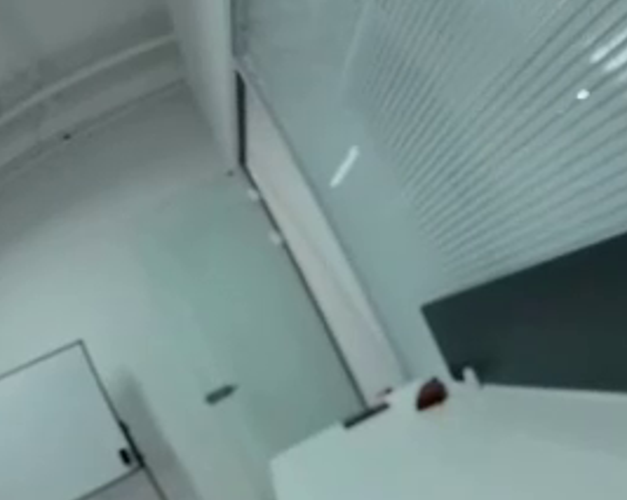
1. For this image, determine the depth of the spot at (177, 285).
A. 10.80 meters
B. 6.42 meters
C. 3.82 meters
D. 2.27 meters
D.
2. What's the distance to the spot at (193, 193) from the camera position?
A. 3.62 meters
B. 2.49 meters
C. 7.68 meters
D. 5.27 meters
B.
3. What is the depth value of the spot at (90, 468)?
A. 0.56 meters
B. 0.33 meters
C. 0.97 meters
D. 1.66 meters
D.
4. Hey, which is nearer the camera, the spot at (327, 250) or the spot at (381, 153)?
A. the spot at (327, 250)
B. the spot at (381, 153)
B.
5. Tell me the distance between the camera and the spot at (207, 73).
A. 2.28 meters
B. 1.12 meters
A.
6. Give me the depth of the spot at (219, 45).
A. 1.82 meters
B. 0.95 meters
A.
